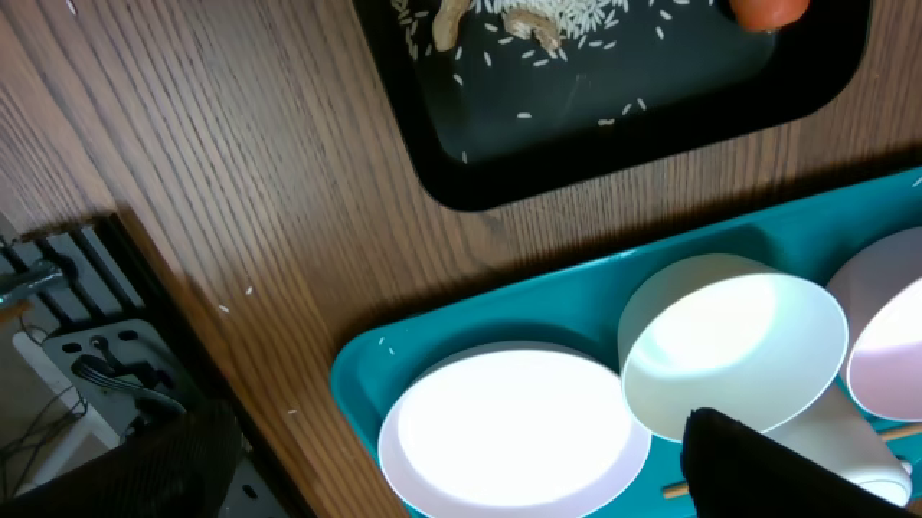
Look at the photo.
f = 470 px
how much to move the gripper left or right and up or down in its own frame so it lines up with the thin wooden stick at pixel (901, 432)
314 mm right, 185 mm down
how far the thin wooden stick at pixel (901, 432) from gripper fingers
roughly 404 mm
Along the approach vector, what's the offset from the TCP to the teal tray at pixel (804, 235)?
roughly 176 mm
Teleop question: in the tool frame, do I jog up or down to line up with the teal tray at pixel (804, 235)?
down
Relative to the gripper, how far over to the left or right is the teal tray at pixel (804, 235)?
197 mm right
